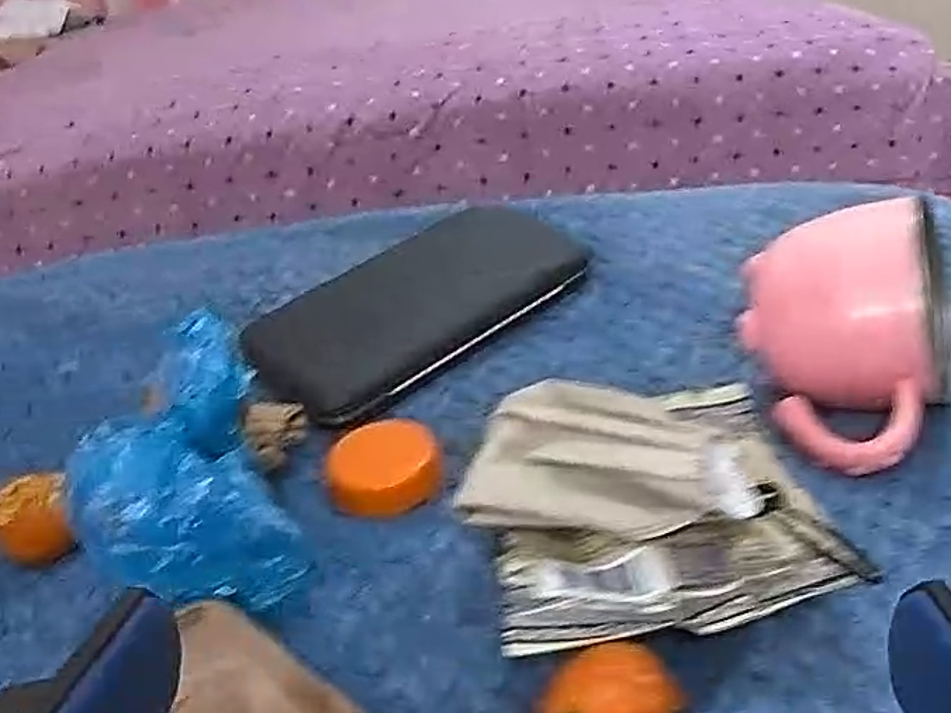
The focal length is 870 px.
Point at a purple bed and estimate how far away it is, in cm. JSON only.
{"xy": [320, 120], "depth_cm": 95.5}
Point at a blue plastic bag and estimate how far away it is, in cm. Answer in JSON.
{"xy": [183, 487], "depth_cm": 22.1}
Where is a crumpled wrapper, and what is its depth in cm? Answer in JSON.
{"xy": [643, 512], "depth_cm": 23.4}
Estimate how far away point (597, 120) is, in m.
0.970
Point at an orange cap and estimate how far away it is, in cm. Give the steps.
Location: (383, 469)
Edge pixels: (327, 485), (442, 454)
Span in pixels = sqrt((442 - 327)^2 + (485 - 454)^2) = 119 px
Physical span: about 4.1 cm
Depth = focal length * physical span / span in pixels = 870 * 4.1 / 119 = 30.0 cm
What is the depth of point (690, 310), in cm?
37.5
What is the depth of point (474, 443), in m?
0.313
